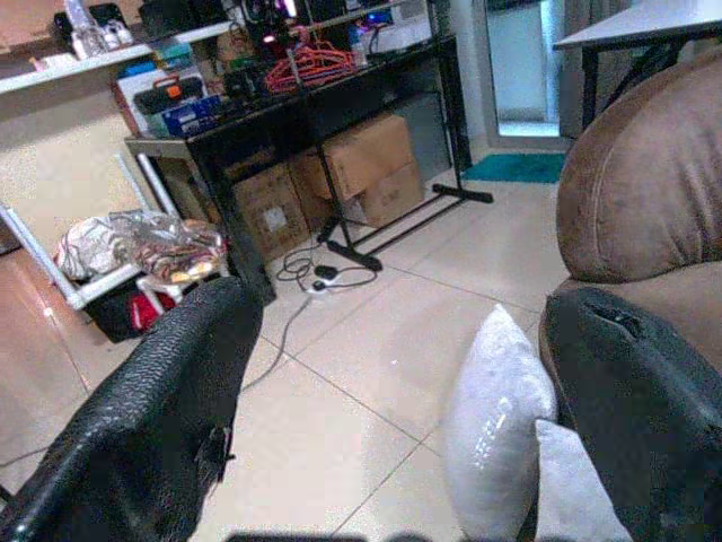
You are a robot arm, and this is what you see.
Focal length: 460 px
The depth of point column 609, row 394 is 8 centimeters.
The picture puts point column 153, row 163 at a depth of 185 centimeters.
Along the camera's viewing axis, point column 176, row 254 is 159 centimeters out.
